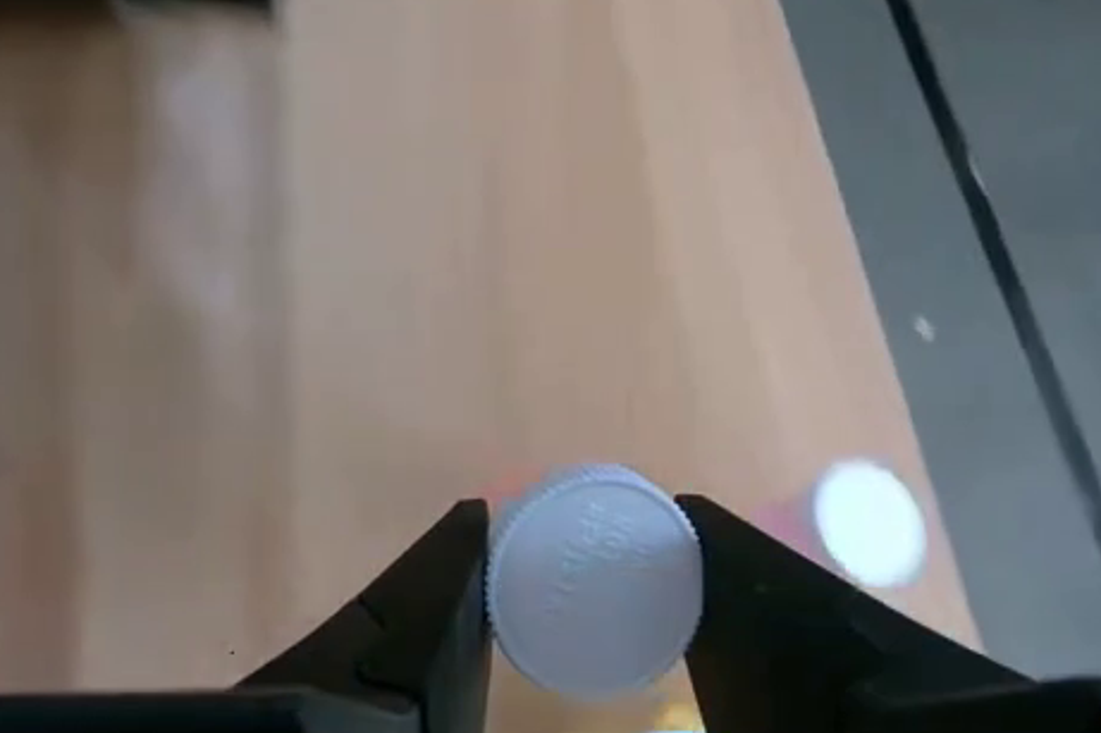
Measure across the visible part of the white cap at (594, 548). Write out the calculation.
Physical size ≈ 2.6 cm
Opposite edges: (594, 466), (594, 698)
Apparent size = 698 − 466 = 232 px
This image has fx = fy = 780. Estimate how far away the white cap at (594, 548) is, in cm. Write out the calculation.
Distance = focal length × physical size ÷ apparent size = 780 × 2.6 ÷ 232 = 8.7 cm
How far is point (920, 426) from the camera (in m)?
1.480
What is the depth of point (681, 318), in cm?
24.1
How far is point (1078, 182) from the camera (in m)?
1.884
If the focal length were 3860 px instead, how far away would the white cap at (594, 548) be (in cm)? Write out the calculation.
Distance = focal length × physical size ÷ apparent size = 3860 × 2.6 ÷ 232 = 43.3 cm
